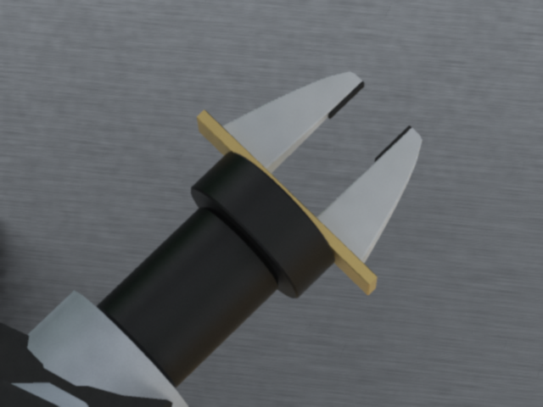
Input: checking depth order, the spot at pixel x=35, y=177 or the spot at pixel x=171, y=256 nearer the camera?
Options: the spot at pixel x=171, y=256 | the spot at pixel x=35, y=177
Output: the spot at pixel x=171, y=256
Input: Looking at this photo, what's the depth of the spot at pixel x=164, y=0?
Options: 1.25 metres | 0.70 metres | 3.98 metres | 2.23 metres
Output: 2.23 metres
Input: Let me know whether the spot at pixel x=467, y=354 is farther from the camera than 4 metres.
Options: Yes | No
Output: No
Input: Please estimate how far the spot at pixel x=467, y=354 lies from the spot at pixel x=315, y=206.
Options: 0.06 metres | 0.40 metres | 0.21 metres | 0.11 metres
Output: 0.21 metres
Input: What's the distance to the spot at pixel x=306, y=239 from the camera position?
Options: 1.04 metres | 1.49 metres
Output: 1.04 metres
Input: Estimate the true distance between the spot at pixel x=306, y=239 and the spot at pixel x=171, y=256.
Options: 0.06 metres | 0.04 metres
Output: 0.06 metres
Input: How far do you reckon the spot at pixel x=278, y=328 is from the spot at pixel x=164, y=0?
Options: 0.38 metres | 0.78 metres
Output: 0.38 metres
